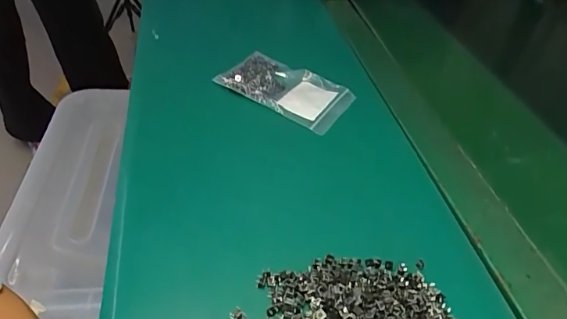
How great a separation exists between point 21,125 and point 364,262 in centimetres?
139.8

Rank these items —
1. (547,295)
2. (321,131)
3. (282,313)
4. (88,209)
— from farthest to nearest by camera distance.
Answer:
1. (88,209)
2. (321,131)
3. (547,295)
4. (282,313)

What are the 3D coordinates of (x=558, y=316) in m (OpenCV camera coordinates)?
(0.211, 0.120, 0.343)

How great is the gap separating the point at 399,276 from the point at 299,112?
8.78 inches

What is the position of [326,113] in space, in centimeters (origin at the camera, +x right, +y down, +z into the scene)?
(5.0, -5.2, 51.2)

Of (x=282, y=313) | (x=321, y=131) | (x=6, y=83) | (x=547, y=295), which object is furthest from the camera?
(x=6, y=83)

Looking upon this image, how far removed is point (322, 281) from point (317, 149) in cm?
23.0

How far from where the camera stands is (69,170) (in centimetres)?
92.3

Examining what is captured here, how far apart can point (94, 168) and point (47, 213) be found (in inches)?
4.79

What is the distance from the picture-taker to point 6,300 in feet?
1.085

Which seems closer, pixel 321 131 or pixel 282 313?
pixel 282 313

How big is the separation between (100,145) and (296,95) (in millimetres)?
606

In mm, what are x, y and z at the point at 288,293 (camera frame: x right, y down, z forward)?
(4, 99, 331)

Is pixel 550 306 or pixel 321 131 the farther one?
pixel 321 131

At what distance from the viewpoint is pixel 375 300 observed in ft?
1.068

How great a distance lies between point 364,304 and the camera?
1.055 ft

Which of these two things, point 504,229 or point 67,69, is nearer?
point 504,229

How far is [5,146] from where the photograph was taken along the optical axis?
153.7 cm

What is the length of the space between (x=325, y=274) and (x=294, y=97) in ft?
0.799

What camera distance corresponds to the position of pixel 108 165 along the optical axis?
0.917 metres

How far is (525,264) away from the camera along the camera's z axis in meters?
0.364

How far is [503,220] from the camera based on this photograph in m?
0.382

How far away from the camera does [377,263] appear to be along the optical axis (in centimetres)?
36.0
